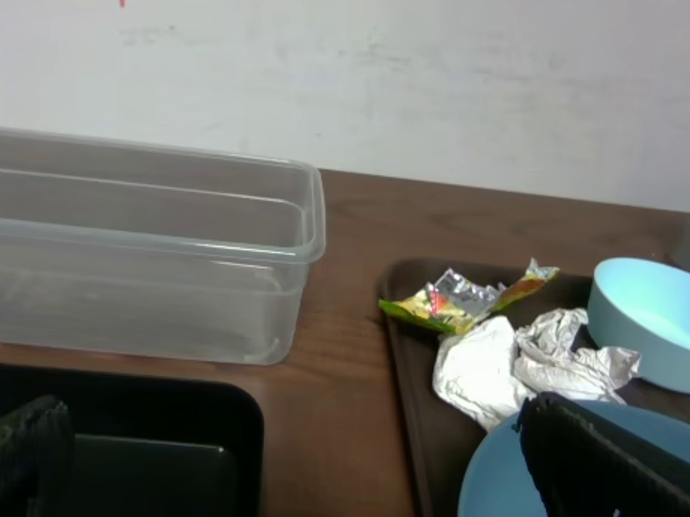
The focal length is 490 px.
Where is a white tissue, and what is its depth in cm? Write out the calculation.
Location: (498, 364)
Edge pixels: (434, 385), (616, 347)
Size in the image = √((616 − 434)² + (385 − 347)²) = 186 px
Actual size ≈ 11.8 cm
Distance from the camera = focal length × actual size ÷ size in the image = 490 × 11.8 ÷ 186 = 31.1 cm
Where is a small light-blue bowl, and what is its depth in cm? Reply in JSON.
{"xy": [666, 315], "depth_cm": 40.2}
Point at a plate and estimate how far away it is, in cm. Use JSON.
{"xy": [498, 493], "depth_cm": 23.6}
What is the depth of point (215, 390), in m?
0.250
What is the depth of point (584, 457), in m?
0.072
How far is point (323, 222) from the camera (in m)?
0.297
